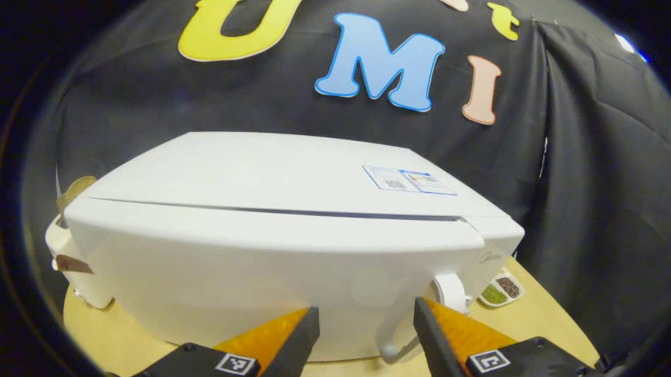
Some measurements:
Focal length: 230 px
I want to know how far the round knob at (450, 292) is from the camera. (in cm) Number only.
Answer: 12.7
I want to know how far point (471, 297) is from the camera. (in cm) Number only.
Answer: 17.9
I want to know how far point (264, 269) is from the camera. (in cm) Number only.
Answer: 11.7
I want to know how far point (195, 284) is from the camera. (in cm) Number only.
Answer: 11.7
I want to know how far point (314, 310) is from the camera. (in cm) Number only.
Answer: 13.5
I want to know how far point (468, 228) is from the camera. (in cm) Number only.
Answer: 14.8
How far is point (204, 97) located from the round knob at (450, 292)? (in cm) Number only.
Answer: 67.6
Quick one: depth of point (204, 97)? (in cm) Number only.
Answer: 48.8
